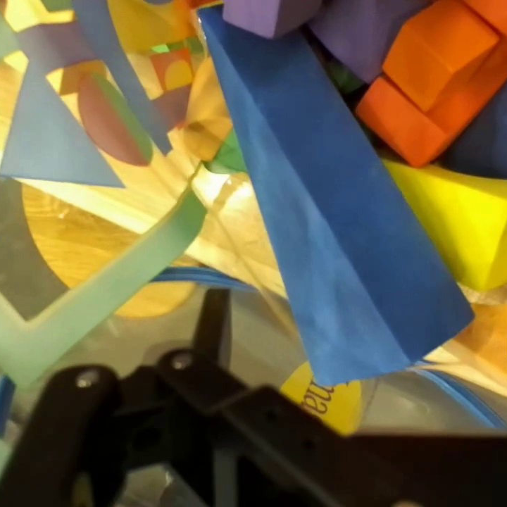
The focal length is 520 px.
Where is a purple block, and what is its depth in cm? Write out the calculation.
Position in the image: (260, 22)
Edges: (224, 19), (310, 19)
Apparent span = 310 - 224 = 86 px
True span ≈ 3.2 cm
Distance from the camera = focal length * true span / apparent span = 520 * 3.2 / 86 = 19.3 cm
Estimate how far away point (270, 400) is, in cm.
9.4
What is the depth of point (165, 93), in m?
0.22
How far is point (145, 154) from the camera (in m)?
0.19
